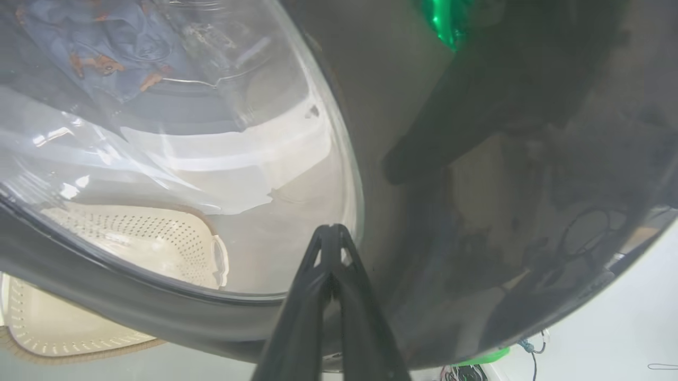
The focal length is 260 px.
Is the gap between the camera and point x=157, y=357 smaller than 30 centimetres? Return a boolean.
false
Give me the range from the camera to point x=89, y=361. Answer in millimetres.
391 millimetres
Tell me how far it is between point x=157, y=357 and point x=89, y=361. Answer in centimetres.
10.0 centimetres
